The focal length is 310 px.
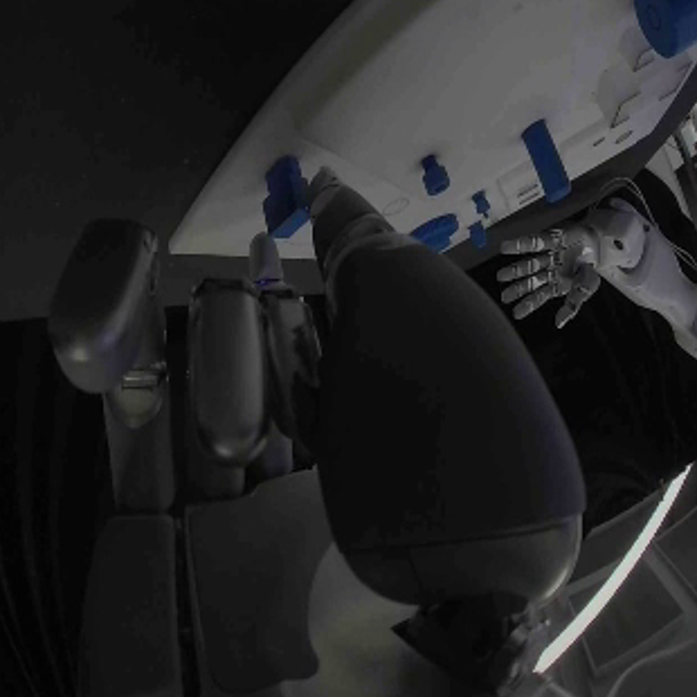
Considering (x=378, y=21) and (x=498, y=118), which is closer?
(x=378, y=21)

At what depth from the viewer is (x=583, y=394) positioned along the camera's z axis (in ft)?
3.174

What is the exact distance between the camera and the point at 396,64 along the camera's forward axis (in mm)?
75

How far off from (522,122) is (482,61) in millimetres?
69

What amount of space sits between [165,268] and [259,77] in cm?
14.3

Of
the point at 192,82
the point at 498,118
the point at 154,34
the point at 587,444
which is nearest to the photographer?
the point at 154,34

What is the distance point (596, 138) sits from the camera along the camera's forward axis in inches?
7.55

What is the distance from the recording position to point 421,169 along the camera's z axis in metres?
0.148

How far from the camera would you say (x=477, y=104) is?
0.106 m

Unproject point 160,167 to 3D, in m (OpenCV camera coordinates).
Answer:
(-0.081, -0.060, 0.103)

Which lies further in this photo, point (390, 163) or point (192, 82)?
point (390, 163)

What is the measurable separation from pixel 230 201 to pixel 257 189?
15mm

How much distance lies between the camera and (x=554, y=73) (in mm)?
95

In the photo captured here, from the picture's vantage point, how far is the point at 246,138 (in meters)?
0.103

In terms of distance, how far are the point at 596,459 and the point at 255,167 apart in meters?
1.388

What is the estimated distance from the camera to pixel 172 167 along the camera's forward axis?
0.350 ft

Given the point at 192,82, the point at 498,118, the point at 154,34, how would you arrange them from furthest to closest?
the point at 498,118 > the point at 192,82 > the point at 154,34

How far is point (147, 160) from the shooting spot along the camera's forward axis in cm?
9.6

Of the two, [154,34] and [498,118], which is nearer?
[154,34]

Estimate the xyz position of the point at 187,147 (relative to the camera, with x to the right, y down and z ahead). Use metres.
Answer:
(-0.067, -0.064, 0.100)

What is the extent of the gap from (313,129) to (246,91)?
0.029 meters

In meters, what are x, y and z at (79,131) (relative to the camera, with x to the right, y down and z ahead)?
(-0.096, -0.057, 0.068)
